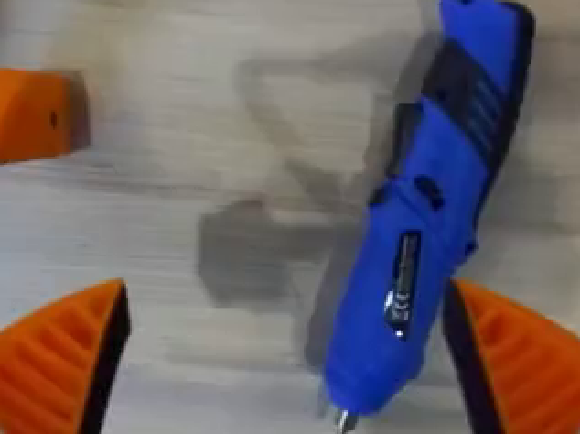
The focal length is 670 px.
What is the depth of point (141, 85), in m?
0.333
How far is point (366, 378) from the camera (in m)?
0.318
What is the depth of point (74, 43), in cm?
33.0
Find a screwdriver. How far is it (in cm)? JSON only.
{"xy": [421, 266], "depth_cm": 30.5}
